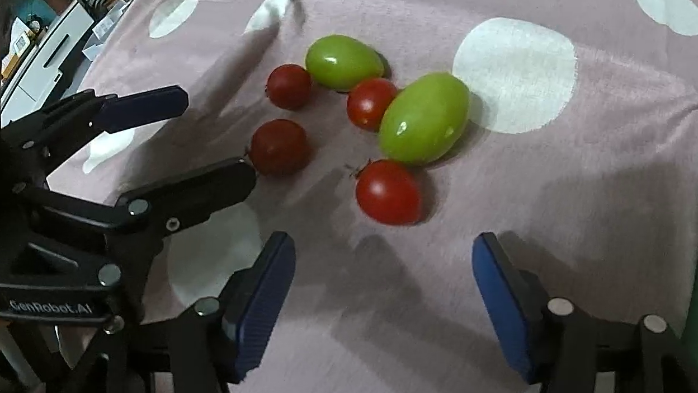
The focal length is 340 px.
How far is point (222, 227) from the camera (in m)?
0.174
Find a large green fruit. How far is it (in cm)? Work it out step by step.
Pixel: (424, 120)
Edges: (394, 159), (458, 79)
Size in pixels = √((458 - 394)² + (159 - 79)²) = 102 px
True size ≈ 4.7 cm
Distance from the camera = focal length × true size / size in pixels = 340 × 4.7 / 102 = 15.7 cm
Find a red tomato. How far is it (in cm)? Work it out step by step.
Pixel: (387, 193)
Edges: (355, 192), (420, 192)
Size in pixels = 420 - 355 = 65 px
True size ≈ 2.8 cm
Distance from the camera = focal length × true size / size in pixels = 340 × 2.8 / 65 = 14.6 cm
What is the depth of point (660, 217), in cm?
10.6
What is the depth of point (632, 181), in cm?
12.7
